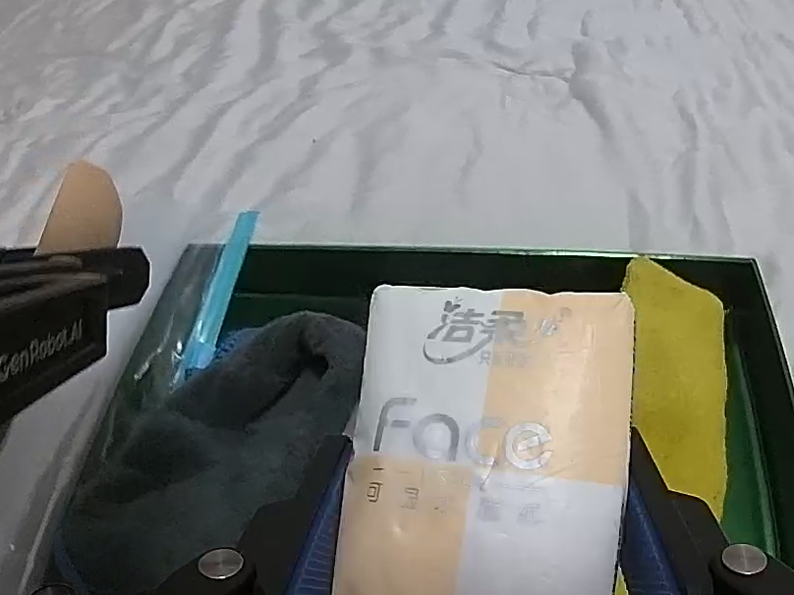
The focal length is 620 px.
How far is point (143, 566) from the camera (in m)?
0.155
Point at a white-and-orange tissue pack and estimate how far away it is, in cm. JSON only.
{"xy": [487, 484], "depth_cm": 10.2}
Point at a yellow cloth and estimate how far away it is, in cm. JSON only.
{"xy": [677, 386], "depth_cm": 21.6}
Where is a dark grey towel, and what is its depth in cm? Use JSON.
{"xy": [215, 436], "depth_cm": 20.0}
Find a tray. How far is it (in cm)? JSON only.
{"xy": [787, 405], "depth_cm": 21.7}
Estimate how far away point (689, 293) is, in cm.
25.1
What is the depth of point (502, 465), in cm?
10.3
